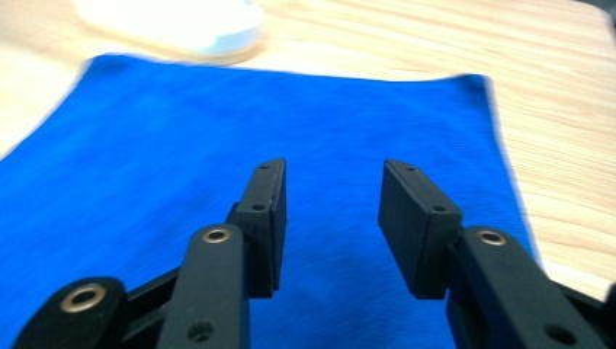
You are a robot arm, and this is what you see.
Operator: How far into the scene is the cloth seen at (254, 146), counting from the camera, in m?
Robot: Around 0.199 m.
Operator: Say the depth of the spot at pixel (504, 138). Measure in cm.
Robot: The spot at pixel (504, 138) sits about 20.9 cm away.
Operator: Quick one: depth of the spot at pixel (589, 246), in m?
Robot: Maybe 0.161 m.
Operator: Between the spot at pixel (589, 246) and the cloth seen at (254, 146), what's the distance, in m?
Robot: approx 0.189 m
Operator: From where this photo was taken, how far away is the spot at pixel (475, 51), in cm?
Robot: 28.1 cm.
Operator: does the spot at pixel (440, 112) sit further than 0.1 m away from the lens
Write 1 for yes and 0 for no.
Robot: 1
